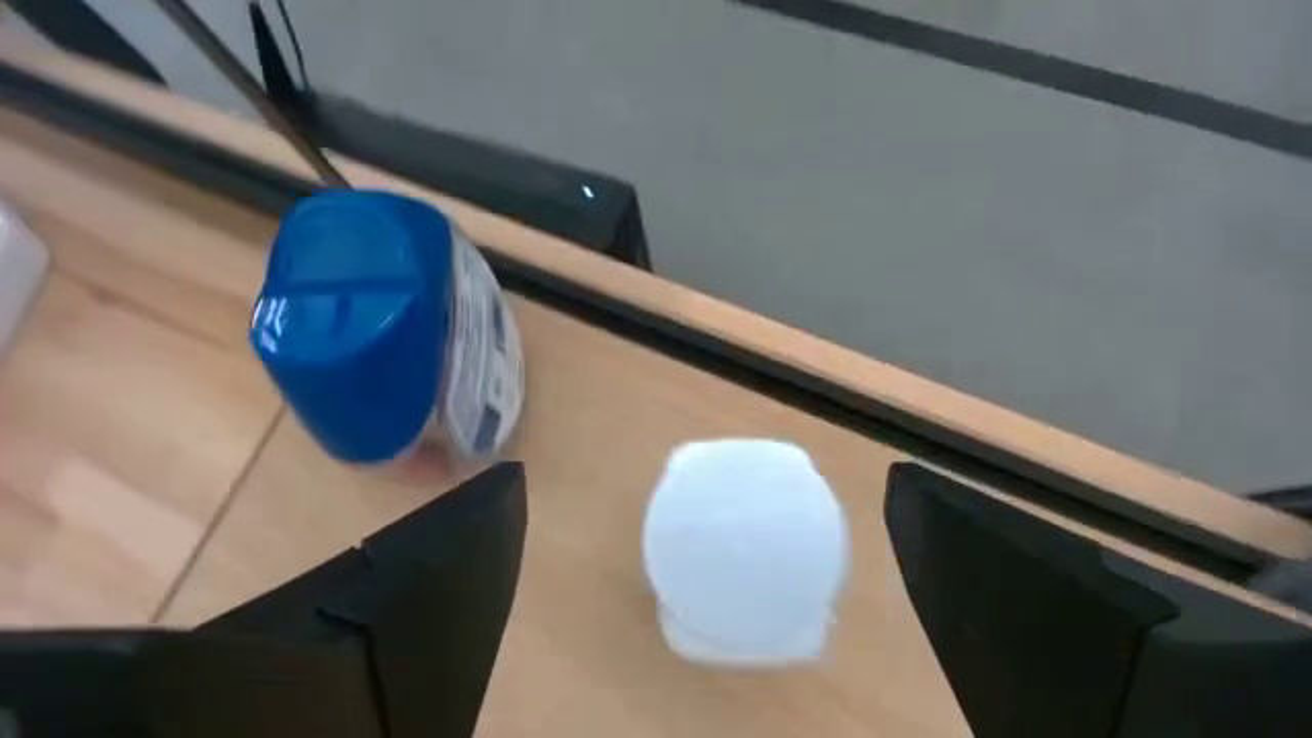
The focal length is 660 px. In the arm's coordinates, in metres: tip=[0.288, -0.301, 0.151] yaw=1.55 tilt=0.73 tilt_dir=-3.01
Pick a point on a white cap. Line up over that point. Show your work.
White cap: at (745, 529)
Going straight down, the gripper lands at: (720, 511)
Offset right in the picture ≈ 0.005 m
Offset up in the picture ≈ -0.004 m
Picture right, in the arm's axes = (cos(yaw), sin(yaw)) = (cos(1.55), sin(1.55)) = (0.021, 1.000)
Picture up, in the arm's axes = (-sin(yaw), cos(yaw)) = (-1.000, 0.021)
Move = offset right * picture right + offset up * picture up = 0.005 * (0.021, 1.000) + (-0.004) * (-1.000, 0.021) = (0.004, 0.005) m
Goal = tip + move = (0.288, -0.301) + (0.004, 0.005) = (0.292, -0.296) m
Length of the move = sqrt(0.004^2 + 0.005^2) = 0.006 m
Already lined up (within 0.02 m)? 0.006 < 0.02, so yes
